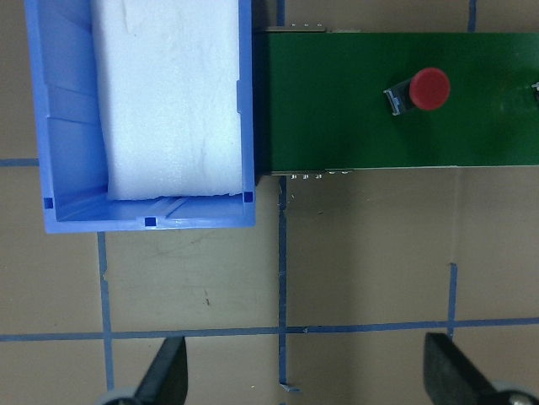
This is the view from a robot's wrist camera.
The red button is approximately 0.04 m in width.
The scene depth at the white foam is 0.45 m.
In camera coordinates, the red button has a depth of 0.37 m.
